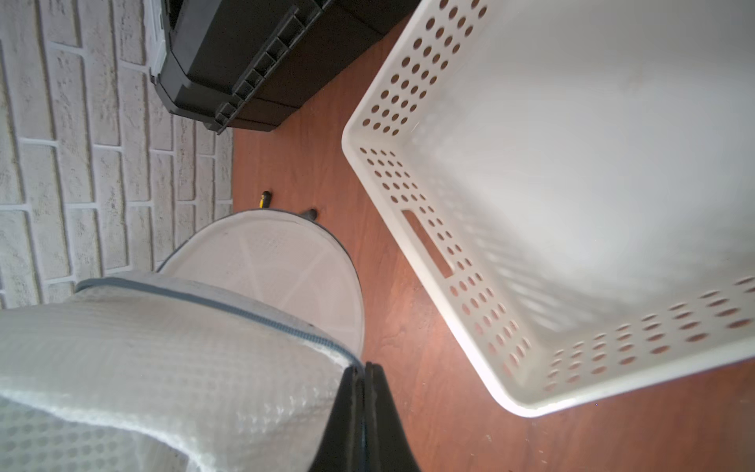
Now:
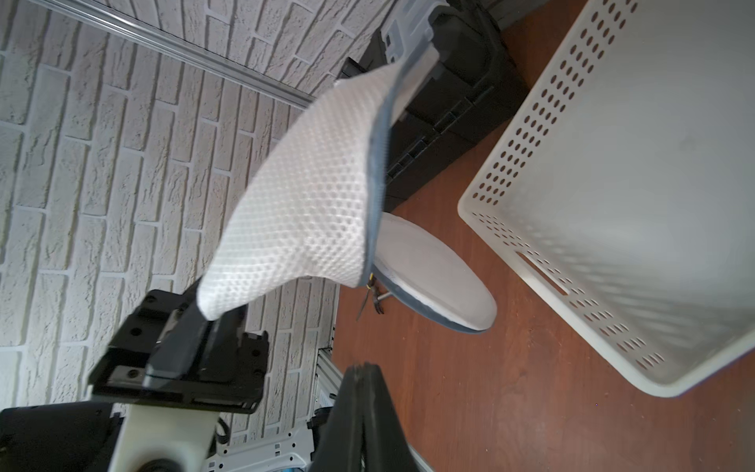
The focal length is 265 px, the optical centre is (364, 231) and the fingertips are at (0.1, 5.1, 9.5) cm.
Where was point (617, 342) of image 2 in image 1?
[487, 338]
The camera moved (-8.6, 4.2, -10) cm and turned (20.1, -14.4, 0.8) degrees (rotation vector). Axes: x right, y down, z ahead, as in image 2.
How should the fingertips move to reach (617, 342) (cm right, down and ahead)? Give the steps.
Match in image 1: (487, 338)
Lens distortion: small
Without the rotation = (487, 338) rotated by (-20.1, 14.4, -0.8) degrees = (639, 509)
Disparity in y = 509 - 342 = 167 px
Pixels from centre = 509 - 231 = 278 px
Depth = (focal length * move down - pixels from centre * move ahead) / disparity = (265 * 4.2 - 278 * (-10)) / 167 = (1113 - (-2780)) / 167 = 3893 / 167 = 23.3 cm
Right of the camera: about 22.4 cm
Down from the camera: about 9.1 cm
Offset = (right, down, depth) - fingertips = (22.4, 9.1, 23.3) - (0.1, 5.1, 9.5) = (22.3, 4.0, 13.8) cm
Would closing now pinch that exact spot? no
